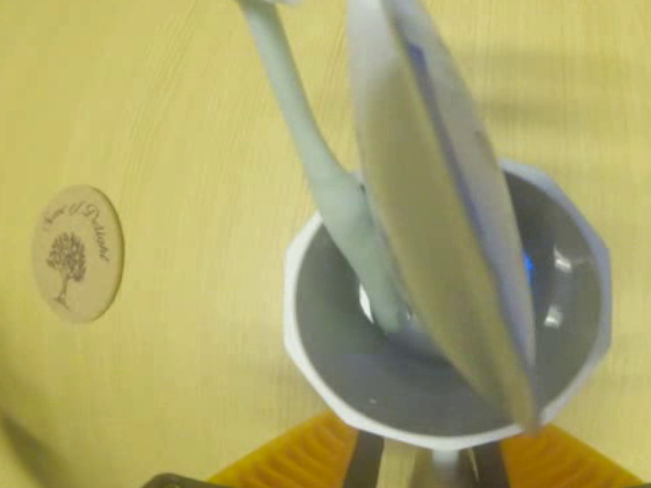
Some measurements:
Query: what depth is the round coaster at (x=73, y=251) at
Use centimeters.
Result: 25.4
Query: The spot at pixel (x=281, y=390) is how far from the round coaster at (x=73, y=251) (centimeters)?
Result: 17.2
Query: Tell me the distance between the camera and the spot at pixel (x=179, y=340). Use centimeters.
Result: 22.9
Query: The spot at pixel (x=610, y=36) nearer to the lens than the spot at pixel (x=122, y=85)?
Result: Yes.
Query: Give the depth of the spot at pixel (x=114, y=239) relative to the camera. Use centimeters.
Result: 24.5
